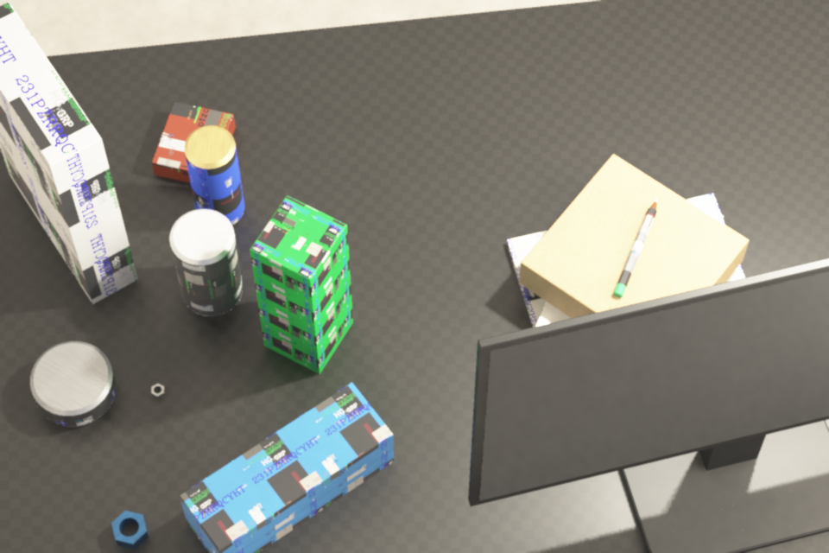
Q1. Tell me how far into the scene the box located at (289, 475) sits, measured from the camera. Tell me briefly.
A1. The box located at (289, 475) sits about 6.5 ft away.

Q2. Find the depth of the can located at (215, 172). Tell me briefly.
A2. It's roughly 6.9 ft from the lens.

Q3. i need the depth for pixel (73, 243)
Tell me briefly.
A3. 6.7 ft from the camera.

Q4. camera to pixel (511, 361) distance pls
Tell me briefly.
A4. 5.5 ft or so.

